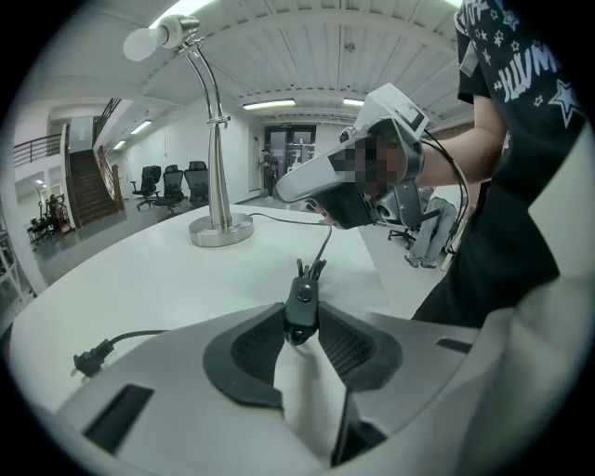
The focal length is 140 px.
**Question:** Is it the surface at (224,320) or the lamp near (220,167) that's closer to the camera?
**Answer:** surface at (224,320)

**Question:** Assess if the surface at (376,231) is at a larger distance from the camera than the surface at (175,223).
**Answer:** Yes

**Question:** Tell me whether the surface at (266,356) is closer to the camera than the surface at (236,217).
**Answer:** Yes

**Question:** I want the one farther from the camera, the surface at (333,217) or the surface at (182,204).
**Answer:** surface at (182,204)

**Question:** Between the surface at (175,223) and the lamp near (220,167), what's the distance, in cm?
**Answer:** 26.3

